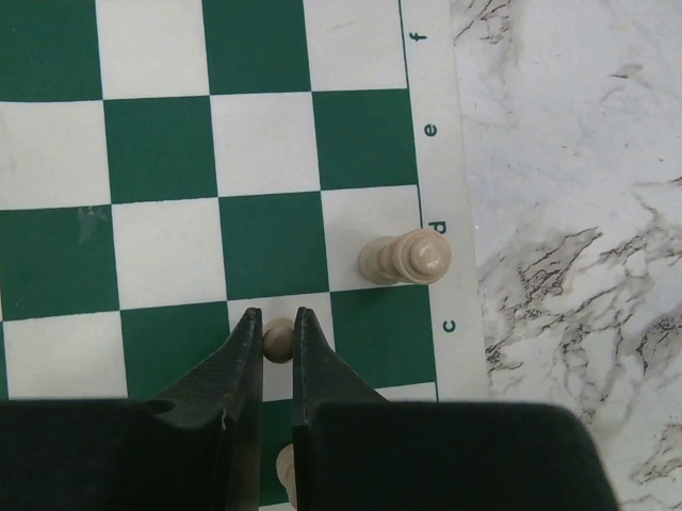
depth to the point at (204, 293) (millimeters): 159
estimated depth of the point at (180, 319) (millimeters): 157
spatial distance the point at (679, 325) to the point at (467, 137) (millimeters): 117
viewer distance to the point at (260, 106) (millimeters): 166
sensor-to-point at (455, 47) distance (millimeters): 183
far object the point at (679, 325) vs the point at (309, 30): point at (679, 325)
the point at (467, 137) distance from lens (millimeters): 183
